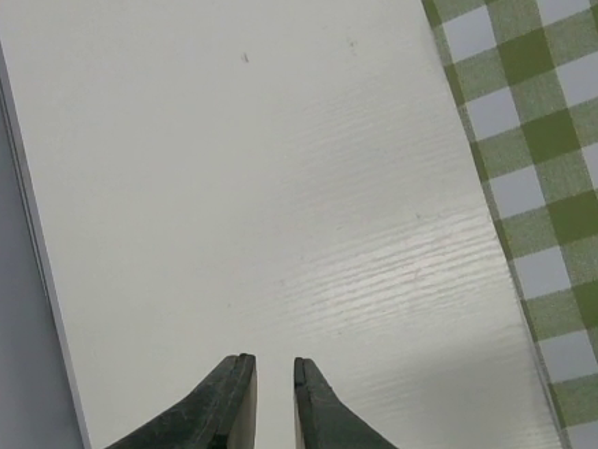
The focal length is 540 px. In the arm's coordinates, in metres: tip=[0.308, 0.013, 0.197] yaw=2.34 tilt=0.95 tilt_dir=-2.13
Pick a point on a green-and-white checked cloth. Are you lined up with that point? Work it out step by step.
Green-and-white checked cloth: at (586, 74)
Going straight down, the gripper lands at: (385, 340)
Offset right in the image ≈ 0.111 m
Offset up in the image ≈ 0.147 m
Image right, in the arm's axes = (cos(yaw), sin(yaw)) = (cos(2.34), sin(2.34)) = (-0.696, 0.718)
Image up, in the arm's axes = (-sin(yaw), cos(yaw)) = (-0.718, -0.696)
Move = offset right × image right + offset up × image up = 0.111 × (-0.696, 0.718) + 0.147 × (-0.718, -0.696) = (-0.183, -0.023) m
Target = tip + move = (0.308, 0.013) + (-0.183, -0.023) = (0.125, -0.010) m
Distance to move = √((-0.183)² + (-0.023)²) = 0.184 m
Lined up (within 0.02 m)? 0.184 ≥ 0.02, so no
